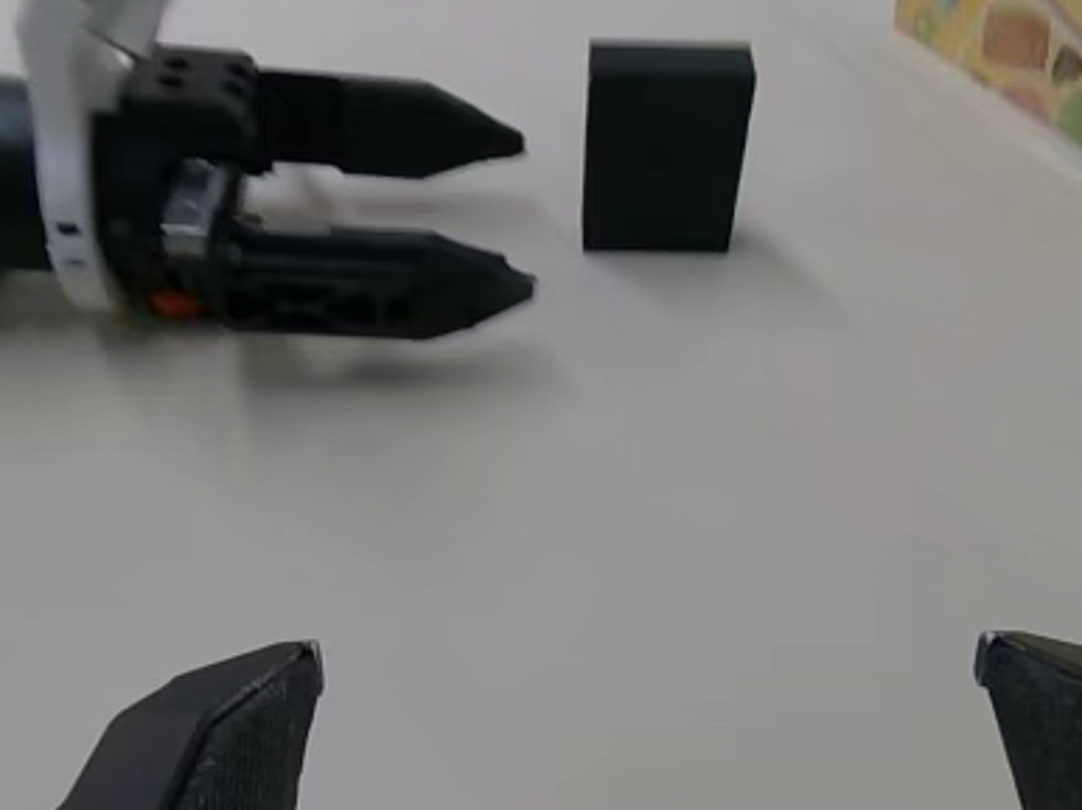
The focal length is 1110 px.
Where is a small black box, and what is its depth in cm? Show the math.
Pixel: (671, 105)
Edge pixels: (588, 146), (745, 150)
Size in the image = √((745 - 588)² + (150 - 146)²) = 157 px
Real size ≈ 4.3 cm
Distance = focal length · real size / size in the image = 1110 · 4.3 / 157 = 30.4 cm
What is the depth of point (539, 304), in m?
0.303
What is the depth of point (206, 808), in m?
0.073
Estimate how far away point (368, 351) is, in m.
0.286
